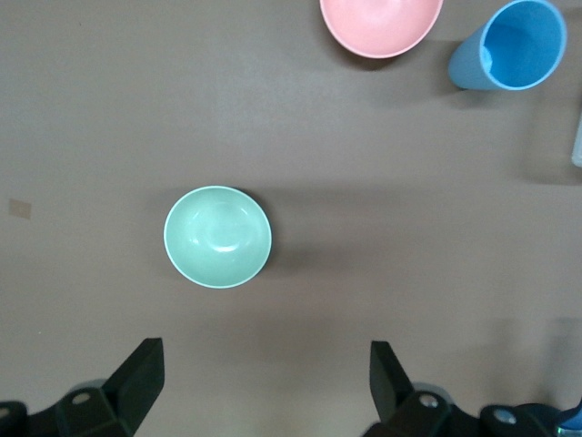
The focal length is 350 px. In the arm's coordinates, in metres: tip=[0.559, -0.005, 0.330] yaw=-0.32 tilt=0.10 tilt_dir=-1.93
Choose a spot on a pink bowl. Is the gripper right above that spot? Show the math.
Pink bowl: pixel (373, 27)
Going straight down, the gripper lands at: (283, 212)
Offset right in the image ~ 0.113 m
Offset up in the image ~ 0.229 m
Image right, in the arm's axes = (cos(yaw), sin(yaw)) = (cos(-0.32), sin(-0.32)) = (0.949, -0.315)
Image up, in the arm's axes = (-sin(yaw), cos(yaw)) = (0.315, 0.949)
Move = offset right * image right + offset up * image up = 0.113 * (0.949, -0.315) + 0.229 * (0.315, 0.949) = (0.179, 0.182) m
New position = tip + move = (0.559, -0.005) + (0.179, 0.182) = (0.738, 0.177) m
Distance to move = sqrt(0.179**2 + 0.182**2) = 0.255 m
Lined up (within 0.02 m)? 0.255 >= 0.02, so no
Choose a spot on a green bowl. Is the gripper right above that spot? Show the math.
Green bowl: pixel (216, 229)
Going straight down, the gripper lands at: (283, 212)
Offset right in the image ~ -0.094 m
Offset up in the image ~ -0.023 m
Image right, in the arm's axes = (cos(yaw), sin(yaw)) = (cos(-0.32), sin(-0.32)) = (0.949, -0.315)
Image up, in the arm's axes = (-sin(yaw), cos(yaw)) = (0.315, 0.949)
Move = offset right * image right + offset up * image up = -0.094 * (0.949, -0.315) + (-0.023) * (0.315, 0.949) = (-0.096, 0.008) m
New position = tip + move = (0.559, -0.005) + (-0.096, 0.008) = (0.463, 0.003) m
Distance to move = sqrt((-0.096)**2 + 0.008**2) = 0.096 m
Lined up (within 0.02 m)? 0.096 >= 0.02, so no
